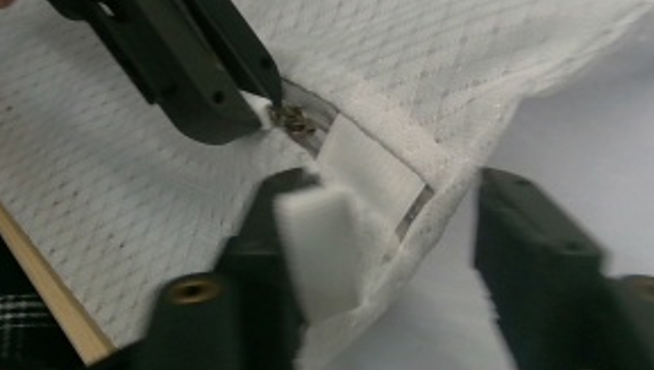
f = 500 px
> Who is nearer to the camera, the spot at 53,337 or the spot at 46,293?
spot at 46,293
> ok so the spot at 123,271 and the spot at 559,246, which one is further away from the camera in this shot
spot at 123,271
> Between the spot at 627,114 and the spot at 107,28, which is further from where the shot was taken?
spot at 627,114
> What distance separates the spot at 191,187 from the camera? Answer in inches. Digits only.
6.8
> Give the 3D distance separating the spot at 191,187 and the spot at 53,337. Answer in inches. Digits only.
4.5
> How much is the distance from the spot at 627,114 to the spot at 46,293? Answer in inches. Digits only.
8.3
